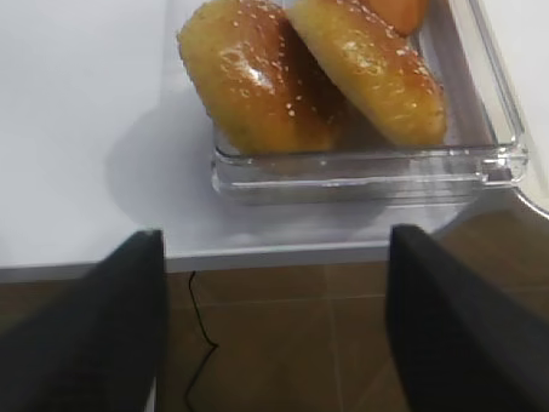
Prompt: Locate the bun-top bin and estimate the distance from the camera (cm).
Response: column 366, row 165, 26.1 cm

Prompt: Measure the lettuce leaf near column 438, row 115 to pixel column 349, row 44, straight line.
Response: I can't find the lettuce leaf in this picture.

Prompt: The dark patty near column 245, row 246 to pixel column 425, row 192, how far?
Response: I don't see any dark patty in this image.

